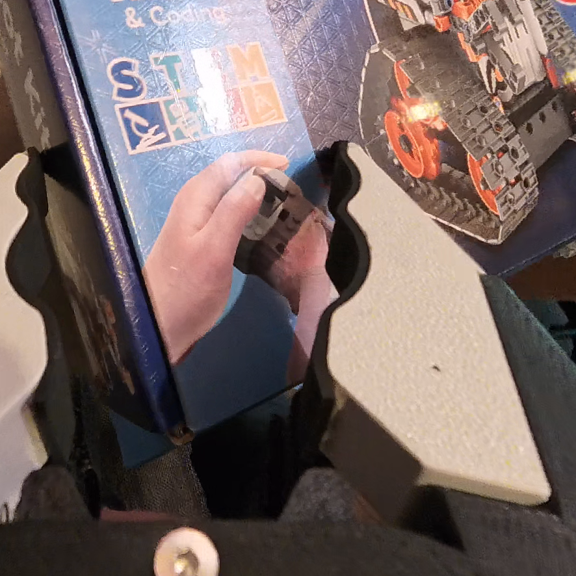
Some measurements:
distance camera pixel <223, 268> approximately 129 millimetres
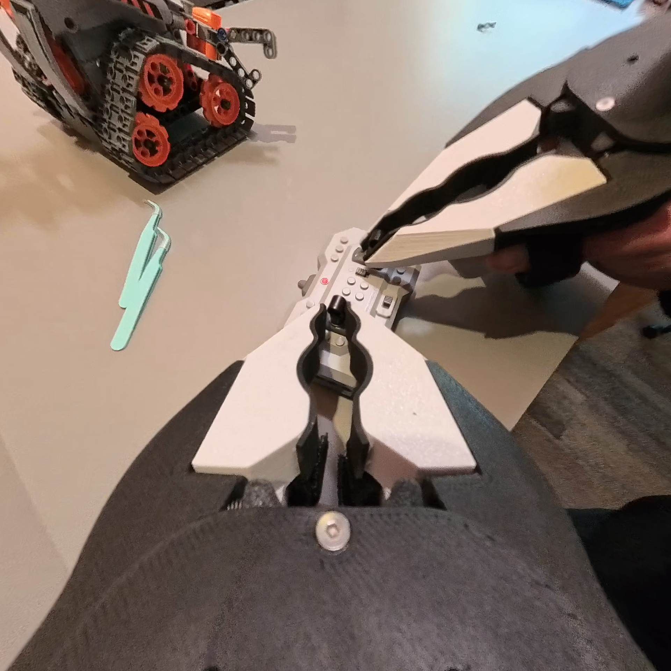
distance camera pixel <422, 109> approximately 305 millimetres
